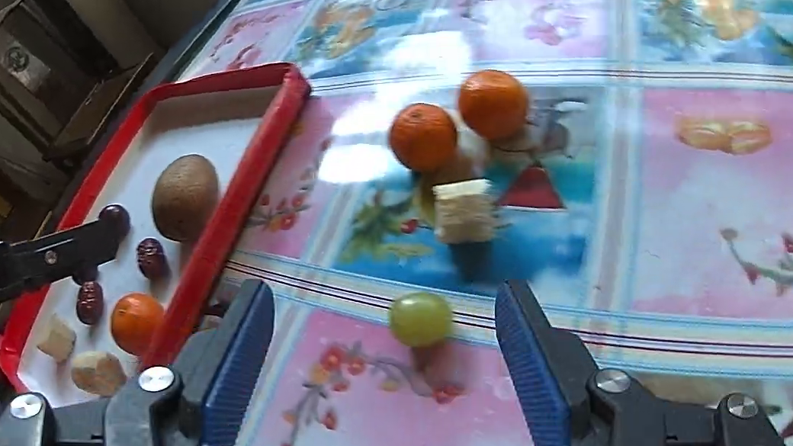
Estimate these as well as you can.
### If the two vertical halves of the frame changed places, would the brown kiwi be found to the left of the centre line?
No.

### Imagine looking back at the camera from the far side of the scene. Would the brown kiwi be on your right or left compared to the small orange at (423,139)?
Right.

